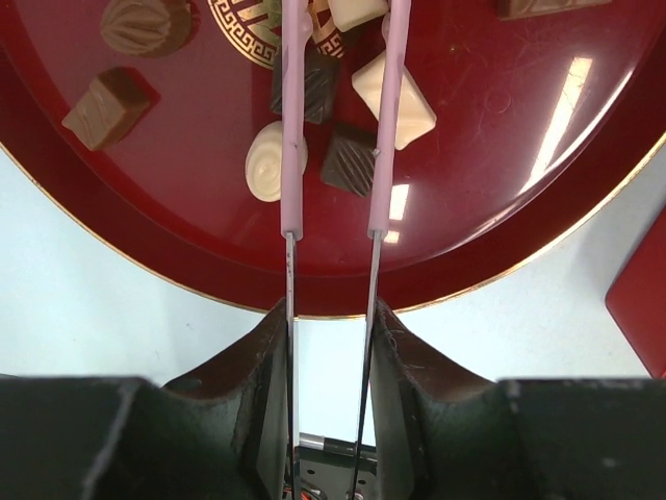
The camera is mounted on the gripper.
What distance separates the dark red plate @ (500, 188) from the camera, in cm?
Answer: 18.5 cm or so.
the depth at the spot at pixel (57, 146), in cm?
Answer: The depth is 20.3 cm.
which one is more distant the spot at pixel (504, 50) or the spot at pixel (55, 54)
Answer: My answer is the spot at pixel (55, 54).
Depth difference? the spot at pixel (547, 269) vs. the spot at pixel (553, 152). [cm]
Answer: Estimated 3.3 cm.
